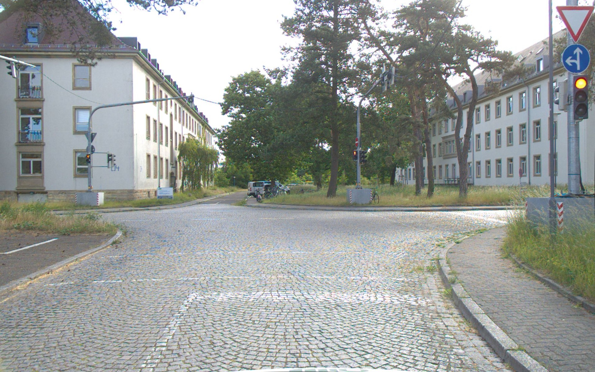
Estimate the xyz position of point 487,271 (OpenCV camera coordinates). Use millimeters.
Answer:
(3098, 1410, 8396)

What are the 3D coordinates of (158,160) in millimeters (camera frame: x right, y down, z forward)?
(-14891, -2212, 51812)

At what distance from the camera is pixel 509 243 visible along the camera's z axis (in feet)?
34.0

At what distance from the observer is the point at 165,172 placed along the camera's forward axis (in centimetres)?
5529

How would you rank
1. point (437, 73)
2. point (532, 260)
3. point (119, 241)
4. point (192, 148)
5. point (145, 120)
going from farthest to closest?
point (192, 148) > point (145, 120) > point (437, 73) > point (119, 241) > point (532, 260)

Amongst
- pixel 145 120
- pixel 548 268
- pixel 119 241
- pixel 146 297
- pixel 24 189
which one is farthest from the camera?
pixel 145 120

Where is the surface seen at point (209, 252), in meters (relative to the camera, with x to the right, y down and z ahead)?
(-2.09, 1.49, 11.24)

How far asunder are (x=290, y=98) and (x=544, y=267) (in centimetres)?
2987

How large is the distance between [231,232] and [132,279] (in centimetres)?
756

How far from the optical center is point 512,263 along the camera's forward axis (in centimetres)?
911

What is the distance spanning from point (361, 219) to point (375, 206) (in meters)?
9.96

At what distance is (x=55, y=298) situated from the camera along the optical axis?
279 inches

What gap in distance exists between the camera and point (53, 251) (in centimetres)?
1170

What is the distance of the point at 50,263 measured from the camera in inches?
404

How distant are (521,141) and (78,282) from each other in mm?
56469

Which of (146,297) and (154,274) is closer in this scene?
(146,297)

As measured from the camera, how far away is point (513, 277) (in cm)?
781

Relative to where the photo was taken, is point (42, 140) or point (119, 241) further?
point (42, 140)

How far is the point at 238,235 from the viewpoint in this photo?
14922 mm

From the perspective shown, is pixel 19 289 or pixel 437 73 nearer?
pixel 19 289

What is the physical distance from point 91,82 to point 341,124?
69.8ft

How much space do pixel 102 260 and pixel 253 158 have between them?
4233 cm

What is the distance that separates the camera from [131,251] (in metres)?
11.8
